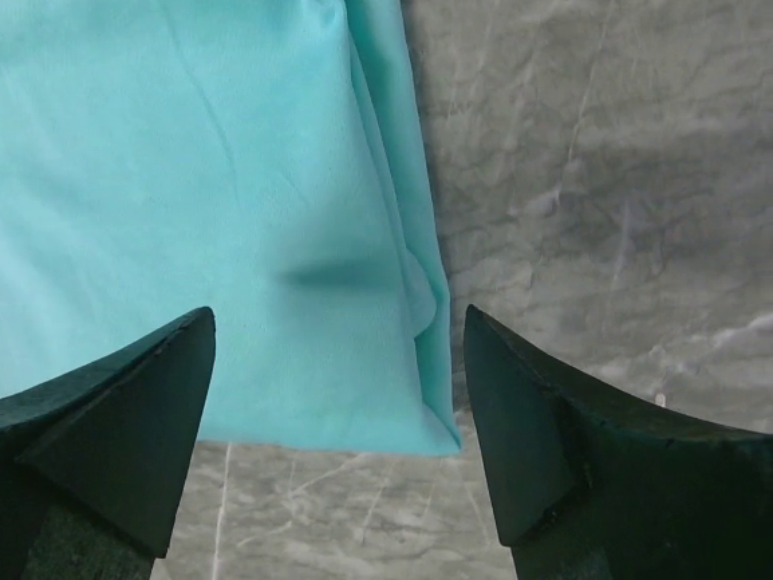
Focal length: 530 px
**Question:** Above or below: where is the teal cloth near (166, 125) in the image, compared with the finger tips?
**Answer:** above

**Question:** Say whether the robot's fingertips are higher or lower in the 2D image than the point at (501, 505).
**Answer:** higher

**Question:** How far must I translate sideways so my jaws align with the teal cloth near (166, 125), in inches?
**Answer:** 2.4 in left

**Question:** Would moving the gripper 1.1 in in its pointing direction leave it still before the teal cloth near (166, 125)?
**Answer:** yep

